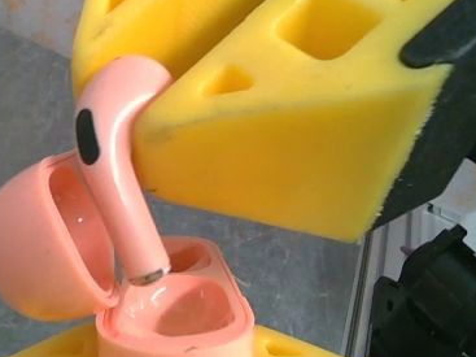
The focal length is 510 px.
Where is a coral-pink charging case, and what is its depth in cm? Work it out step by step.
Pixel: (44, 247)
Edges: (15, 175), (72, 318)
Size in pixels = sqrt((72 - 15)^2 + (318 - 175)^2) = 154 px
Real size ≈ 1.9 cm
Depth = focal length * real size / size in pixels = 510 * 1.9 / 154 = 6.3 cm
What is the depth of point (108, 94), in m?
0.068
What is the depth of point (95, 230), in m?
0.076
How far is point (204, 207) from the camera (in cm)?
7.6
